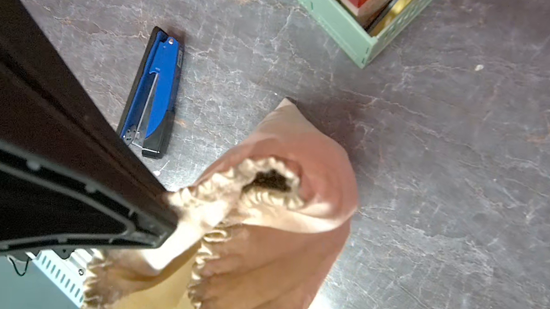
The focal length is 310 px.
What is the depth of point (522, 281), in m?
0.332
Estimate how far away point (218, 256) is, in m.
0.122
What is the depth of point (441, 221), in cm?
34.8
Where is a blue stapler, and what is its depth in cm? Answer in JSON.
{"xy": [148, 113], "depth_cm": 40.7}
